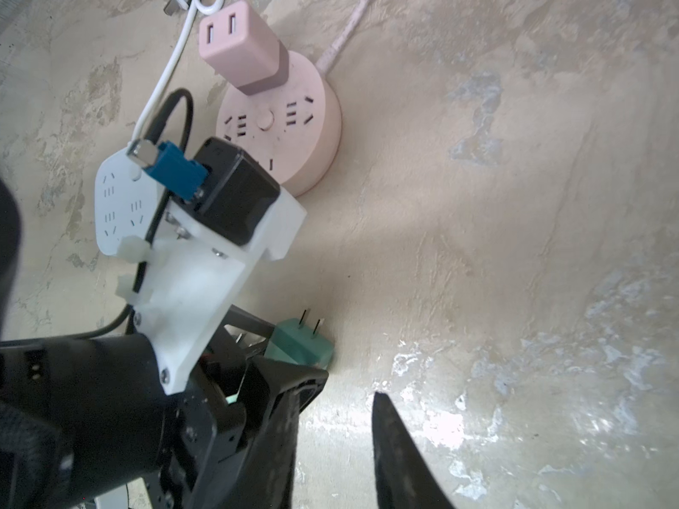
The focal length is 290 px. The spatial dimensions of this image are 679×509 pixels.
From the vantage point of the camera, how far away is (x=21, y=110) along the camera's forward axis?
45.2cm

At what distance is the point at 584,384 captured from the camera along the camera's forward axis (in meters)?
0.156

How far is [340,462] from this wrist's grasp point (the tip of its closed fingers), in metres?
0.143

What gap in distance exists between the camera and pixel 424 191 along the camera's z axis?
194 millimetres

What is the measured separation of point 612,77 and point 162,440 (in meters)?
0.275

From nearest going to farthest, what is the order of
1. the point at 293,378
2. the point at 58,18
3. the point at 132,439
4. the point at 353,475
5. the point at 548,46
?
the point at 132,439 → the point at 293,378 → the point at 548,46 → the point at 353,475 → the point at 58,18

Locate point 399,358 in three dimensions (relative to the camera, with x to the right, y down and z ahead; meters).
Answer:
(0.040, 0.065, 0.194)

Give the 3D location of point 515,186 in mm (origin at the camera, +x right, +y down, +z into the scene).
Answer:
(106, -38, 173)

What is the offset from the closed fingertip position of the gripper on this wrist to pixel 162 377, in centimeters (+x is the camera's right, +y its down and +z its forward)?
(-7.0, -0.3, 2.1)

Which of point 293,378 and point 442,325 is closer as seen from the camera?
point 293,378

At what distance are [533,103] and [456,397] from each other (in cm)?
17.4

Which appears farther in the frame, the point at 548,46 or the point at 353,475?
the point at 353,475

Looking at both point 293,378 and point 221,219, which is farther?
point 293,378

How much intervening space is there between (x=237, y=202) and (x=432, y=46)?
0.582 ft

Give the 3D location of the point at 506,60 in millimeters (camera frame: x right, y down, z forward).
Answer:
(104, -113, 179)

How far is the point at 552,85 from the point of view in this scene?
0.169 metres

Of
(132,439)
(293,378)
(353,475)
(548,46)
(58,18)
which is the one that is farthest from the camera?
(58,18)

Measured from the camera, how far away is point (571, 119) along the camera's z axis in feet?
0.539

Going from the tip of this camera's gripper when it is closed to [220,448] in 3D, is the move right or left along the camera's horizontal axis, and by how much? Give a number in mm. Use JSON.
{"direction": "left", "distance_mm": 41}

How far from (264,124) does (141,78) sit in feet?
0.762

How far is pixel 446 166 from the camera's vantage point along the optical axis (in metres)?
0.189

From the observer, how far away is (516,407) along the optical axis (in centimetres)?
16.7

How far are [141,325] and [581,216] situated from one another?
0.767 ft

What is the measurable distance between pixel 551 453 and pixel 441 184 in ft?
0.513

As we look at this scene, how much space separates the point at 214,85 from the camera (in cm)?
28.0

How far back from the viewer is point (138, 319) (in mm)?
137

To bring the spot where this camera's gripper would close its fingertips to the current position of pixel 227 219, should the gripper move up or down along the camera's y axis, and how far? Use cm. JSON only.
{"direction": "up", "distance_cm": 6.2}
